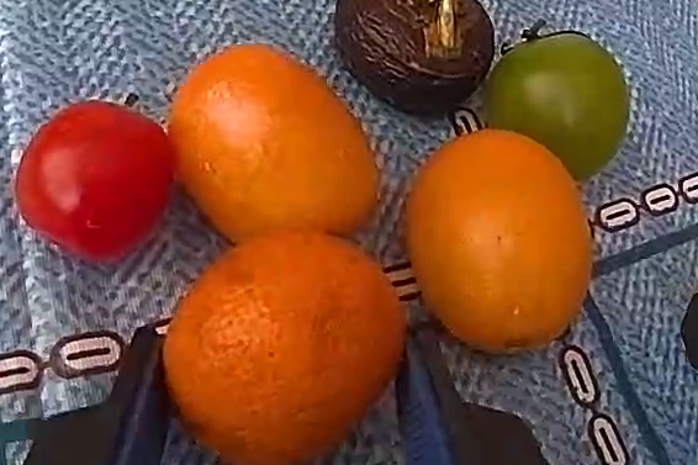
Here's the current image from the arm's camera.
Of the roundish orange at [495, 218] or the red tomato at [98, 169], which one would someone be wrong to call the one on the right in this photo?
the red tomato

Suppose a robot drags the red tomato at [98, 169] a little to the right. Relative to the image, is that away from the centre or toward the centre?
toward the centre

